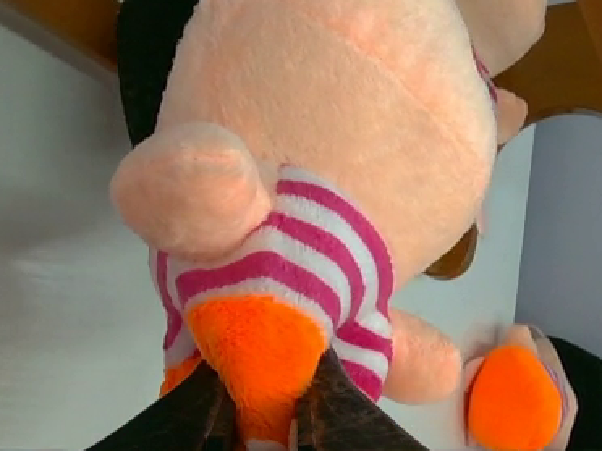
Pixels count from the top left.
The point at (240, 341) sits 11 cm from the camera.
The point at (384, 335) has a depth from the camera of 15 cm.
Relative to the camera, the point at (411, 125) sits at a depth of 14 cm.
